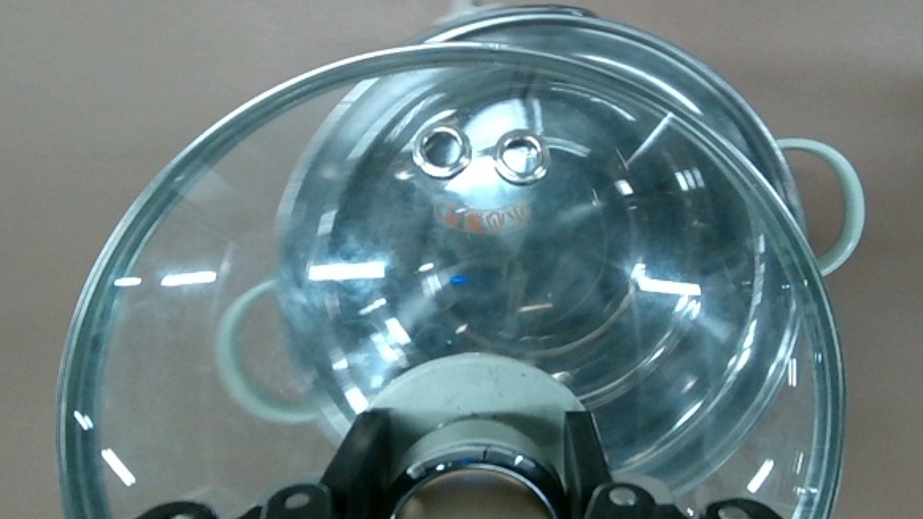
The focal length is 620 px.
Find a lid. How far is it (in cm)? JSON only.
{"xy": [415, 205], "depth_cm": 22.8}
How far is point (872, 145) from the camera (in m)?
0.407
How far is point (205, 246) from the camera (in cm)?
20.3
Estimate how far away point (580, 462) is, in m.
0.132
